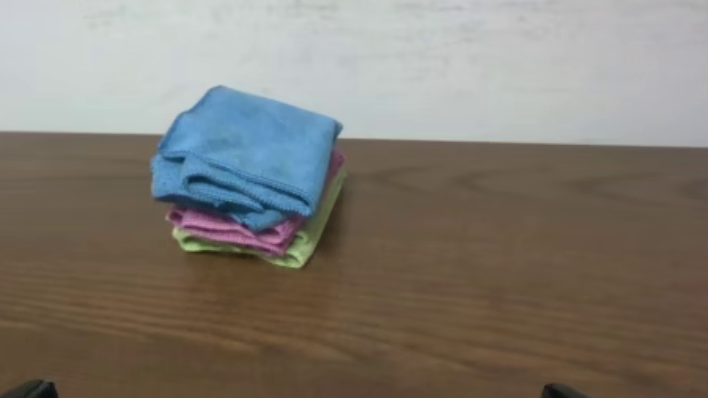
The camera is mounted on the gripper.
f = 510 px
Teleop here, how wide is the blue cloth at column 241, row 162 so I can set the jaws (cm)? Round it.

around 13 cm

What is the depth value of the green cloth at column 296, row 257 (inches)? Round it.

around 16 in

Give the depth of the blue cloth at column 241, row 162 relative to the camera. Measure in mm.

around 376 mm

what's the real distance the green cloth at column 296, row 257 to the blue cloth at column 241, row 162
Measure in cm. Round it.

around 9 cm

